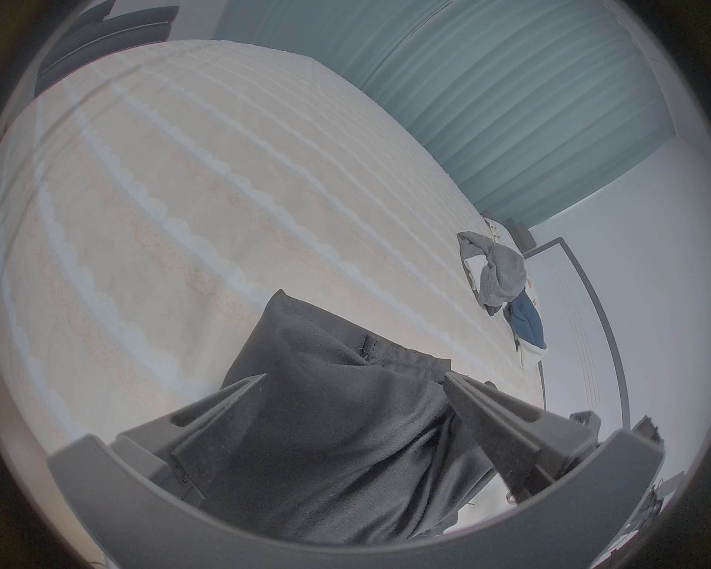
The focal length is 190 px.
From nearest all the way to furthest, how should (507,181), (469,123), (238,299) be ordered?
(238,299) < (469,123) < (507,181)

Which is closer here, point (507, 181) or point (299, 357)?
point (299, 357)

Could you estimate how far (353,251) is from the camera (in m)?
0.22

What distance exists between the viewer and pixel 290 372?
0.11 meters

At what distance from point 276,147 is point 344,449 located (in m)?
0.32

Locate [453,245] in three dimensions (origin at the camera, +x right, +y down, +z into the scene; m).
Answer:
(0.244, -0.097, 0.437)

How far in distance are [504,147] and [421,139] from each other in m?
0.59

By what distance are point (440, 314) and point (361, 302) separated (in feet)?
0.50

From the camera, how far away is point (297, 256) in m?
0.17

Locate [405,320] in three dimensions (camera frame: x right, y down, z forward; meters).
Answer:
(0.061, 0.043, 0.224)

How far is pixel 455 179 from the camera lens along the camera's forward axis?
120.4cm

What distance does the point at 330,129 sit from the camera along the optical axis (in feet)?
1.03

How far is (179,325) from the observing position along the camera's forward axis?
0.09m

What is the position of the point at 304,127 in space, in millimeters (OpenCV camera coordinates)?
(-84, -268, 266)

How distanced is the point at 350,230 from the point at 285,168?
0.11m

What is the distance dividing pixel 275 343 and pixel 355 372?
6.0cm

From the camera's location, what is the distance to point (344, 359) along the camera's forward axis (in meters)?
0.14

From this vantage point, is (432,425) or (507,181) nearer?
(432,425)

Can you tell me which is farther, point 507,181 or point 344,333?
point 507,181

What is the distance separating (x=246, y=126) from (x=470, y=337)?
0.49 metres

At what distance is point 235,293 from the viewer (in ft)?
0.41

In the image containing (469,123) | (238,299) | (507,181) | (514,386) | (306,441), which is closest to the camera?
(306,441)

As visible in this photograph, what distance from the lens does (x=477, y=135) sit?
0.92m
